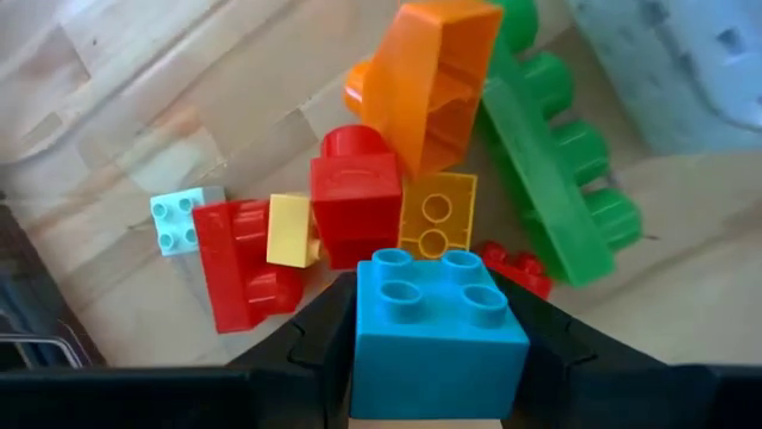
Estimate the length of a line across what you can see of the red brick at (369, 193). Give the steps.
Physical span ~ 3.1 cm
Edges: (312, 202), (401, 189)
Apparent span = sqrt((401 - 312)**2 + (202 - 189)**2) = 90 px
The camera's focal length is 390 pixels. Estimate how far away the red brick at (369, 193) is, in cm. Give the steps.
Depth = focal length * physical span / apparent span = 390 * 3.1 / 90 = 13.4 cm
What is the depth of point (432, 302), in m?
0.079
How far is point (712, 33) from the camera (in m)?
0.108
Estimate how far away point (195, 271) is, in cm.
22.9
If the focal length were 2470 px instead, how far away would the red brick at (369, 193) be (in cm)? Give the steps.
Depth = focal length * physical span / apparent span = 2470 * 3.1 / 90 = 85.1 cm
